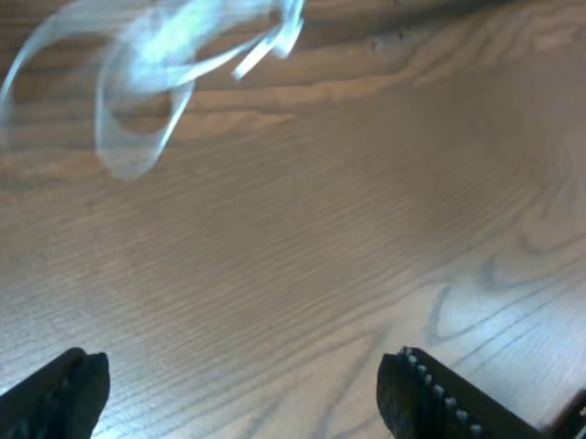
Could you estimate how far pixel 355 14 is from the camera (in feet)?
1.234

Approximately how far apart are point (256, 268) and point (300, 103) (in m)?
0.128

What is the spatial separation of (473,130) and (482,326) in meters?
0.190

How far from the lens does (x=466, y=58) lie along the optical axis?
0.462m

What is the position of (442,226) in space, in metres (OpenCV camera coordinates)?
(0.134, 0.006, 0.418)

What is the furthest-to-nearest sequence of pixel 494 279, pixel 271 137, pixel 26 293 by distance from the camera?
pixel 494 279
pixel 271 137
pixel 26 293

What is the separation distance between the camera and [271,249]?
31.0cm

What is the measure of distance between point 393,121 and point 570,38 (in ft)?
1.189

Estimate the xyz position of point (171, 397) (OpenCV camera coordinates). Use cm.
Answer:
(-7.3, 10.7, 26.1)

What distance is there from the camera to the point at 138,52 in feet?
0.868

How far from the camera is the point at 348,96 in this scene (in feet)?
1.192

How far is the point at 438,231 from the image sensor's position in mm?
415

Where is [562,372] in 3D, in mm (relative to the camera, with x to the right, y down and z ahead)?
(293, 168, 517)

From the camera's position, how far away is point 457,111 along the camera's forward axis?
44.6cm

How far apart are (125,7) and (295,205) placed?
6.73 inches

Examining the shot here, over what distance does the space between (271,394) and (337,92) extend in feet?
0.762

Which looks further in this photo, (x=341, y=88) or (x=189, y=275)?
(x=341, y=88)

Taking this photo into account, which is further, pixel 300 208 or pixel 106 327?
pixel 300 208

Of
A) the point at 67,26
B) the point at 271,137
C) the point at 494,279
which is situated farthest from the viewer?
the point at 494,279

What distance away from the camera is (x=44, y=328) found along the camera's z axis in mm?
223

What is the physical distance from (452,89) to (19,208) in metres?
0.390

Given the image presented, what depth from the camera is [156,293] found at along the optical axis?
10.25 inches

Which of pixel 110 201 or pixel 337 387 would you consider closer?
pixel 110 201
